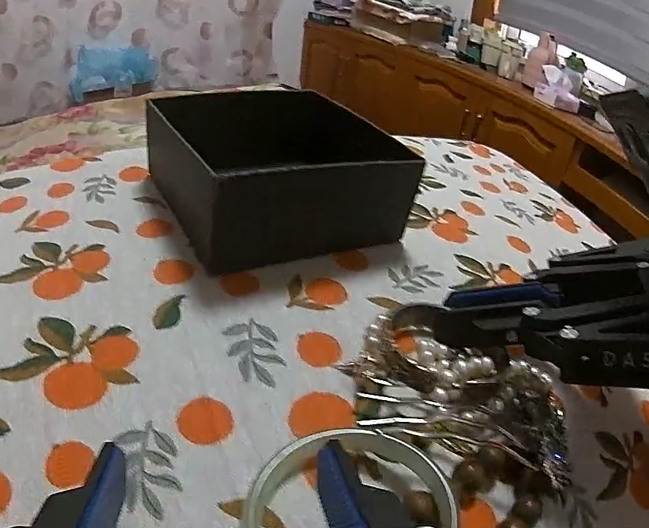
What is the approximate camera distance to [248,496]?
13.2 centimetres

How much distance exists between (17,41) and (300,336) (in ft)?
6.684

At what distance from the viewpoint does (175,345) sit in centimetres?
18.1

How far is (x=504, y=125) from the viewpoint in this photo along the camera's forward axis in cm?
140.2

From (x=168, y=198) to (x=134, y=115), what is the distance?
3.667 feet

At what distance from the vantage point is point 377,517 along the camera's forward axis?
83 millimetres

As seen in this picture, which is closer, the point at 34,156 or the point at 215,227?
the point at 215,227

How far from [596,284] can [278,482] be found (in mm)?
173

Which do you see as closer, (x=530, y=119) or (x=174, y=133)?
(x=174, y=133)

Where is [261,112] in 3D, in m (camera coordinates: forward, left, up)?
(0.314, 0.041, 0.111)

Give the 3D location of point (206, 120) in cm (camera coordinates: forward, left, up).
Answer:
(29.4, 7.7, 10.1)

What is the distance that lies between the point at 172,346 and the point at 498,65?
187.7cm

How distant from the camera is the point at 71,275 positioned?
20.3 cm

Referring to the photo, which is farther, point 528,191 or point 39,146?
point 39,146

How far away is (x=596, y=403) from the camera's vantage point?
21.0 cm

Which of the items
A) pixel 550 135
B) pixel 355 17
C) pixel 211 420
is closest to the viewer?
pixel 211 420

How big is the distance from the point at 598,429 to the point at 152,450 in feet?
0.711

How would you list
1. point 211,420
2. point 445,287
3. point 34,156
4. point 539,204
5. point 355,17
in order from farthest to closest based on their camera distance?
1. point 355,17
2. point 34,156
3. point 539,204
4. point 445,287
5. point 211,420

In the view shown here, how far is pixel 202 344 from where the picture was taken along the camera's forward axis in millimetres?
185

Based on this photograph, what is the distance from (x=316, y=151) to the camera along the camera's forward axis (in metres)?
0.340

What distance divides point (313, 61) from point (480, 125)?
3.541 ft

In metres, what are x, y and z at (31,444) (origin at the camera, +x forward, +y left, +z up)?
(0.128, 0.104, -0.064)

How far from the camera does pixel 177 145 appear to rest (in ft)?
0.730
